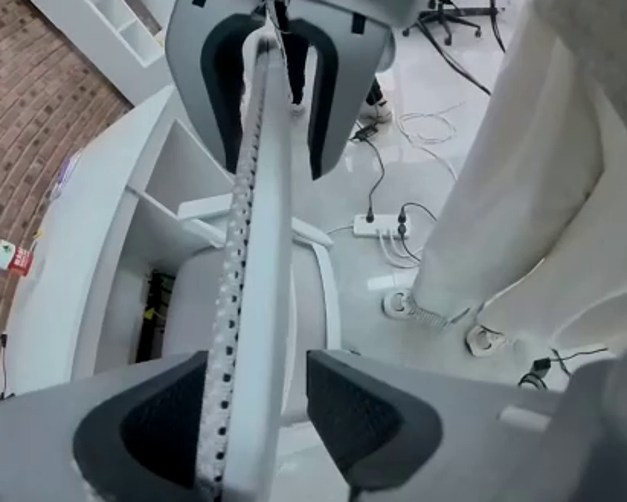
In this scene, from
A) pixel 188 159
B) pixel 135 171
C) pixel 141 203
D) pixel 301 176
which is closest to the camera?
pixel 135 171

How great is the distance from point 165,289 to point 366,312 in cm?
100.3

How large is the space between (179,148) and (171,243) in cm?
33.9

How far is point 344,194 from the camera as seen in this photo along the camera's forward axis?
1.066m

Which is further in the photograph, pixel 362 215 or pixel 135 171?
pixel 362 215

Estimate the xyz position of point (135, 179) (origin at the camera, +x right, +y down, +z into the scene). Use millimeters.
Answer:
(-404, -167, 414)

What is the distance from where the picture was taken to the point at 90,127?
2.438ft

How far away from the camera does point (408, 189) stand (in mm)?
995

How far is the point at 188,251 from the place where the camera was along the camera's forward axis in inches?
29.49

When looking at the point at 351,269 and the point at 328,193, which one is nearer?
the point at 351,269

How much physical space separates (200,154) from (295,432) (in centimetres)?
85.3

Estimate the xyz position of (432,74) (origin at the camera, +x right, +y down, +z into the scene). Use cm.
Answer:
(83.6, -112.9, 125.2)

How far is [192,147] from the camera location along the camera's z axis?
675 mm

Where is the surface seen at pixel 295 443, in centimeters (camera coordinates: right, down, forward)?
(-1.8, 35.7, 36.2)

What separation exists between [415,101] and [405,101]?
0.062m

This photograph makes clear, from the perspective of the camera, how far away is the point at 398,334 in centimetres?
79.1

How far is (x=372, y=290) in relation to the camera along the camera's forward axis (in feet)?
2.859

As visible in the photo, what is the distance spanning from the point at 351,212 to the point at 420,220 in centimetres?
28.7

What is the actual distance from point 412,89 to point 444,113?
0.295m

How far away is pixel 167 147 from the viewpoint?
0.647m

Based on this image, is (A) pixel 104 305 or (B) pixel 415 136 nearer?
(A) pixel 104 305

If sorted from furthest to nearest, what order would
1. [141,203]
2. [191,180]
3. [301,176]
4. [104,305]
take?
[301,176]
[191,180]
[141,203]
[104,305]

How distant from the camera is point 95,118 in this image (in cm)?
76.3
